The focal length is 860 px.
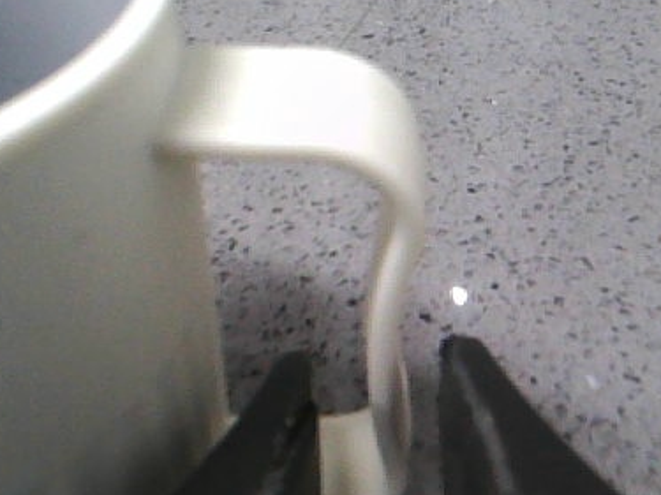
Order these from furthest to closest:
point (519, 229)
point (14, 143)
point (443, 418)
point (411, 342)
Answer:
point (519, 229), point (411, 342), point (443, 418), point (14, 143)

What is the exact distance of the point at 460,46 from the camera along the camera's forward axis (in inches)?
9.99

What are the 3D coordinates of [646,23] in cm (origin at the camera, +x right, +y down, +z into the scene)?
(9.8, -6.9, 25.9)

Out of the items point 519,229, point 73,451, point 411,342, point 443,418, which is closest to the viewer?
point 73,451

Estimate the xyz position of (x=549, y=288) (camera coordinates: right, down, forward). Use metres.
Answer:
(0.046, 0.009, 0.181)

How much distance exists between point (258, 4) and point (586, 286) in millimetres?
153

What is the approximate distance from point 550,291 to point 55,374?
12.4 centimetres

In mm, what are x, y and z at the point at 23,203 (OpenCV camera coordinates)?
(-22, -3, 65)

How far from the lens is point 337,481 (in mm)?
130

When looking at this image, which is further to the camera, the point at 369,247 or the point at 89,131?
the point at 369,247

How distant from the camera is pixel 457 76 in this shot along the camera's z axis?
0.241 meters

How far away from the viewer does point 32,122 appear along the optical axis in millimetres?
63

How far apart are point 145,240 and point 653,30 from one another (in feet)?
0.718

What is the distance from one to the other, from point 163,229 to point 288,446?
0.111 ft

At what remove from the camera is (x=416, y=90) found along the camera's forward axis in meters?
0.236

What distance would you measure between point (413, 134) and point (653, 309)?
0.104m

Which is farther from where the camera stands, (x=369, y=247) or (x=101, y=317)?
(x=369, y=247)

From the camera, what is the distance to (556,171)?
0.208 metres

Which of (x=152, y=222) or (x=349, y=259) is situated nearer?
(x=152, y=222)

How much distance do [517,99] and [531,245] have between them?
0.187ft

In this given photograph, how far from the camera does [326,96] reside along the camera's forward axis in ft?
0.281

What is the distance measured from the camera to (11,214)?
6.4cm

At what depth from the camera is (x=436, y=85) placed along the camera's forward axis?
0.779 ft
